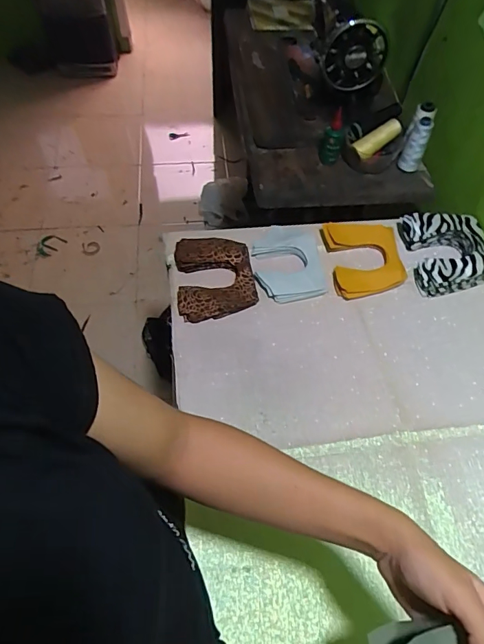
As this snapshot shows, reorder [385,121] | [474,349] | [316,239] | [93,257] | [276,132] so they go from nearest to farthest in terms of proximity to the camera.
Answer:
[474,349]
[316,239]
[385,121]
[276,132]
[93,257]

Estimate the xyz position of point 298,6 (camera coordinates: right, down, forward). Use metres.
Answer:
(0.163, -0.910, 1.262)

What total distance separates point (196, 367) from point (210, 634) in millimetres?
355

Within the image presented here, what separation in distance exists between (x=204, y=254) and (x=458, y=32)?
0.754 m

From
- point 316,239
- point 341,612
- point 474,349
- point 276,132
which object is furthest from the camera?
point 276,132

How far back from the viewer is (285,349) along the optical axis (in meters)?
0.713

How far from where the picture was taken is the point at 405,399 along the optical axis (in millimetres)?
671

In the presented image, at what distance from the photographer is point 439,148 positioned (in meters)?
1.000

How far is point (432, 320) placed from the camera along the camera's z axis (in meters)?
0.757

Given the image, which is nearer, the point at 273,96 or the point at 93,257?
the point at 273,96

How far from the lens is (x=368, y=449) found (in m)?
0.624

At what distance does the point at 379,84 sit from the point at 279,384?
78.1cm

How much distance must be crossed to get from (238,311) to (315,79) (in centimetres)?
67.8

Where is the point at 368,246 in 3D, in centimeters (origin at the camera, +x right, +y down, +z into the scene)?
(23.6, -14.0, 81.6)

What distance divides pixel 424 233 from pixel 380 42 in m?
0.417

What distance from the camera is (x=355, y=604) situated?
51.3 centimetres

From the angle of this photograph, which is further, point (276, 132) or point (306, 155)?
point (276, 132)

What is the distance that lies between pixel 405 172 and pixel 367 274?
0.352 metres

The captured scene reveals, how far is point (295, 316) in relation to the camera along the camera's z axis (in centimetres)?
74.6

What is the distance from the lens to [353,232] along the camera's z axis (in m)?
0.837

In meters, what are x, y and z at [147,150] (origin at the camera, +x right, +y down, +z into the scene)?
(-0.506, -0.922, 2.344)

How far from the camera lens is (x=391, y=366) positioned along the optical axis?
2.311 ft

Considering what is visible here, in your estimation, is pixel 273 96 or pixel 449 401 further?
pixel 273 96
